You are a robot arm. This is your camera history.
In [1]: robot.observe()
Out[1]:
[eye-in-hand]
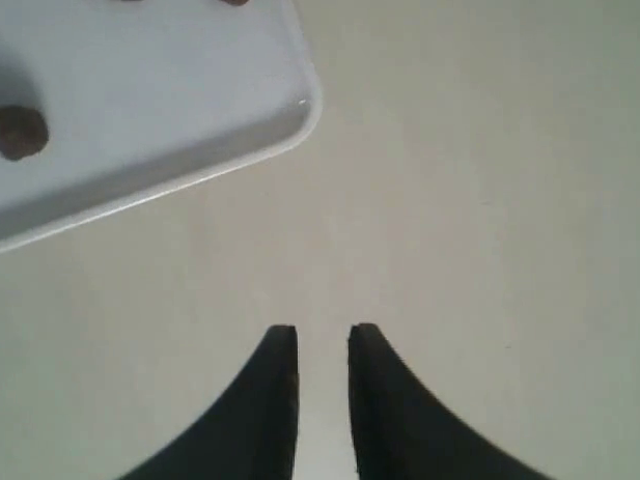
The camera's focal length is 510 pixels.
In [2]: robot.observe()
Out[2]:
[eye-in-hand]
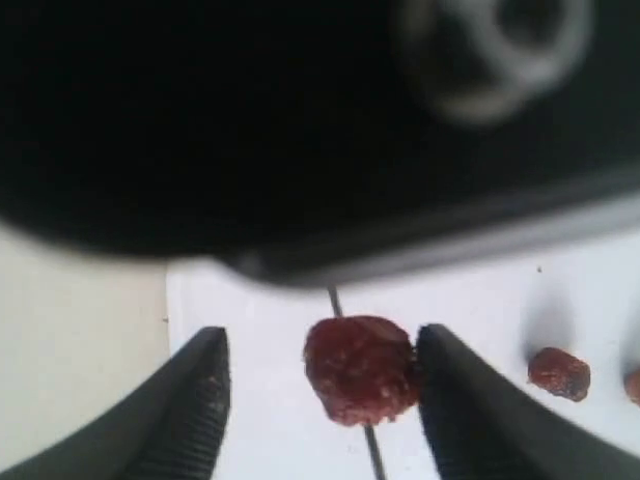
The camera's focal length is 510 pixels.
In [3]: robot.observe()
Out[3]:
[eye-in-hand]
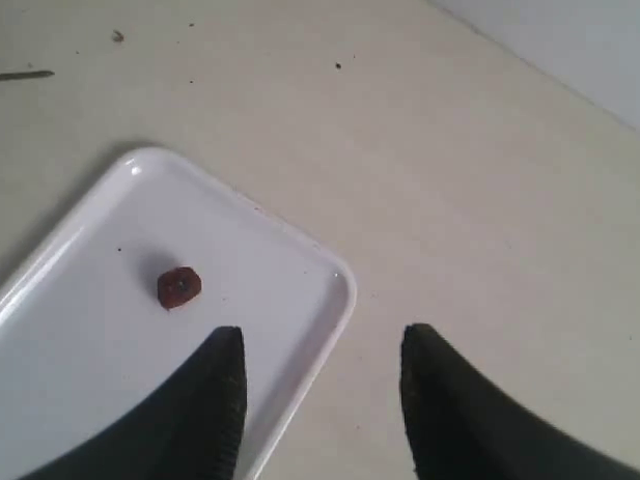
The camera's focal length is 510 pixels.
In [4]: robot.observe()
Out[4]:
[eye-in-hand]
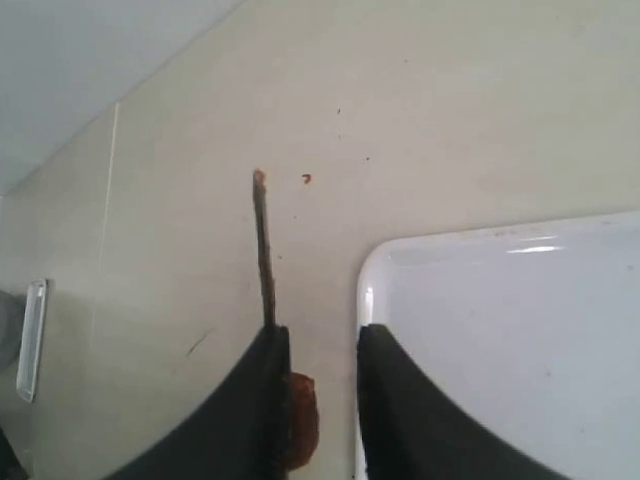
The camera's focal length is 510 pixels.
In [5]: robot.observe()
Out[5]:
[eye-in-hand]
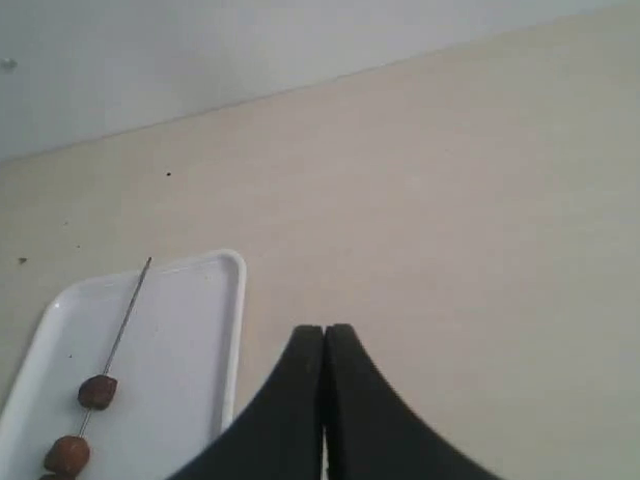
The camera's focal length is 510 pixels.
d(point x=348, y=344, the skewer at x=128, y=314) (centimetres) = 37.7
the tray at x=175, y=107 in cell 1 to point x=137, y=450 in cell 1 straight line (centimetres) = 20.0
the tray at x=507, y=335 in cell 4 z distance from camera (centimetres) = 25.3
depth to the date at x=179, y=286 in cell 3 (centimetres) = 32.4
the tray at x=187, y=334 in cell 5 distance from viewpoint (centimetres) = 40.9
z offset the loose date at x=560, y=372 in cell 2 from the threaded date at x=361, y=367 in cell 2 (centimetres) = 12.1
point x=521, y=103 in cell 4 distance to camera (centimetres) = 26.0
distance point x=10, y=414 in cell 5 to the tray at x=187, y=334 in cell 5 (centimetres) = 14.6
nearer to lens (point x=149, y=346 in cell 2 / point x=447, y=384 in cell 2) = point x=447, y=384 in cell 2
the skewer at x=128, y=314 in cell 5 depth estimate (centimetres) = 43.9
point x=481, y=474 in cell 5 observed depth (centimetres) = 6.4
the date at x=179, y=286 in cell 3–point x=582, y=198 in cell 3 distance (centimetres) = 31.9
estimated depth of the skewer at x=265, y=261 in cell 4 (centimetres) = 43.5
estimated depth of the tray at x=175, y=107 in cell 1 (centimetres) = 26.8
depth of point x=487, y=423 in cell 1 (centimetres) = 37.6
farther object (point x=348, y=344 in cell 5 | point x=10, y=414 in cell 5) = point x=10, y=414 in cell 5
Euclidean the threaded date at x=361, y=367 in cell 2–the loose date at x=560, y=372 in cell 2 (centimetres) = 16.2
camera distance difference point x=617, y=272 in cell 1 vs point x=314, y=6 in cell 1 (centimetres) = 10.0
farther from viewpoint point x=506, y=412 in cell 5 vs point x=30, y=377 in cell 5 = point x=30, y=377 in cell 5
